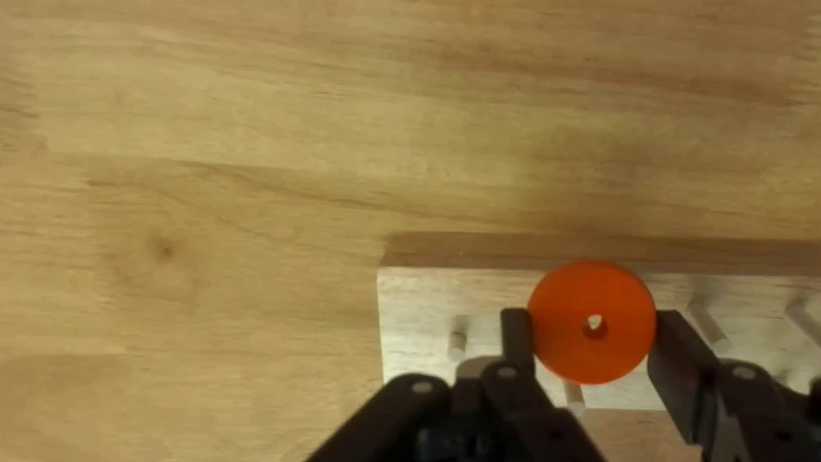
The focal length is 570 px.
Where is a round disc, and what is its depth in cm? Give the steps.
Position in the image: (589, 290)
Edges: (556, 268), (626, 374)
Size in pixels = √((626 − 556)² + (374 − 268)²) = 127 px
Physical size ≈ 3.8 cm
Distance from the camera = focal length × physical size ÷ size in pixels = 570 × 3.8 ÷ 127 = 17.1 cm
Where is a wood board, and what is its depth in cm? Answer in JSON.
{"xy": [422, 297], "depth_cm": 19.5}
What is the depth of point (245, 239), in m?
0.20
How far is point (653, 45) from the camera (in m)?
0.17
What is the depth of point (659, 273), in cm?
18.8
